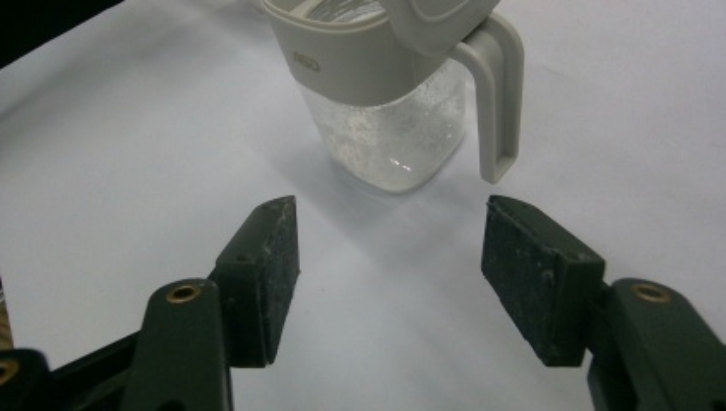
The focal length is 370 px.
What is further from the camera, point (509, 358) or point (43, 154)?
point (43, 154)

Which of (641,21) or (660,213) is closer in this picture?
(660,213)

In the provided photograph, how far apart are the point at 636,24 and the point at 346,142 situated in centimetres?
21.1

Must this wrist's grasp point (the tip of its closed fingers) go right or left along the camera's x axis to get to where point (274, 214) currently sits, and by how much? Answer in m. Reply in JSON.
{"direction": "left", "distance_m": 0.030}

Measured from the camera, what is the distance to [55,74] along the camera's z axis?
0.389 m

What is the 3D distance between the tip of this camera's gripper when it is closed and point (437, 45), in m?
0.060

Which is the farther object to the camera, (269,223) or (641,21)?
(641,21)

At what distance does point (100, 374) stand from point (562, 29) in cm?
30.2

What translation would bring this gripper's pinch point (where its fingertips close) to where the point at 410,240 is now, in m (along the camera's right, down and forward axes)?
(0.016, 0.012, 0.078)

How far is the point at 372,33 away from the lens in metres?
0.127

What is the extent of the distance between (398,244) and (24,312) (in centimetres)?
23.2

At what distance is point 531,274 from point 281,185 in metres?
0.179

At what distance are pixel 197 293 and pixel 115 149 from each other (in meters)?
0.291

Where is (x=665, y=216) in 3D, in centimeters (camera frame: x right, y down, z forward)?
(13.8, 0.5, 16.8)

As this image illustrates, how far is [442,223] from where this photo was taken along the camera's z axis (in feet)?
0.630

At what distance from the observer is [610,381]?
6.3cm

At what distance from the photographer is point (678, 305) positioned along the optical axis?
6.2cm

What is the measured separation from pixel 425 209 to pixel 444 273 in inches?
1.49

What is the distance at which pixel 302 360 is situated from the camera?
0.170 meters

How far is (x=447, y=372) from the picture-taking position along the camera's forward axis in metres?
0.152

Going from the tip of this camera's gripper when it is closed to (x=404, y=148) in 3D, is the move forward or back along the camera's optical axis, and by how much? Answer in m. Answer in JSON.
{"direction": "forward", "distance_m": 0.068}

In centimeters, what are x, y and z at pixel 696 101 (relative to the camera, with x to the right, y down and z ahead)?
(17.8, -5.5, 19.7)

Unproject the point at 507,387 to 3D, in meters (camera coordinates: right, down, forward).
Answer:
(0.056, 0.071, 0.144)

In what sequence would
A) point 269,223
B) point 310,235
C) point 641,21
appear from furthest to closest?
point 641,21 → point 310,235 → point 269,223

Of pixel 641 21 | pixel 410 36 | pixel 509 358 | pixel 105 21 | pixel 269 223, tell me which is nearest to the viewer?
pixel 269 223

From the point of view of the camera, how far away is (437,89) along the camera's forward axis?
0.544 ft

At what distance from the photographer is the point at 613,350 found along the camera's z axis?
6.3cm
